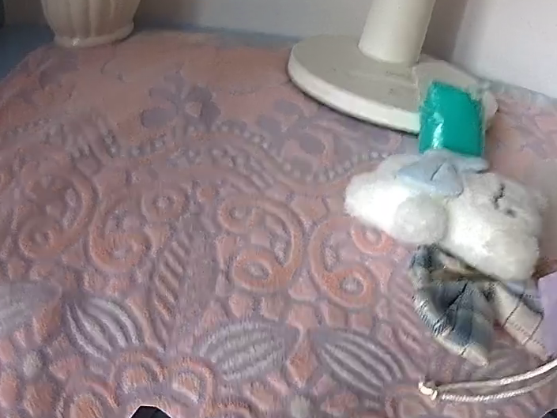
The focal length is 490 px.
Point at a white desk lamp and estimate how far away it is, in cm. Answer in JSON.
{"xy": [370, 80], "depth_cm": 31.2}
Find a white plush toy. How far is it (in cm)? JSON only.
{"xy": [436, 197], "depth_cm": 20.3}
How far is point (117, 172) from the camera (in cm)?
22.0
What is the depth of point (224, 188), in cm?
23.1
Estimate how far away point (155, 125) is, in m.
0.252
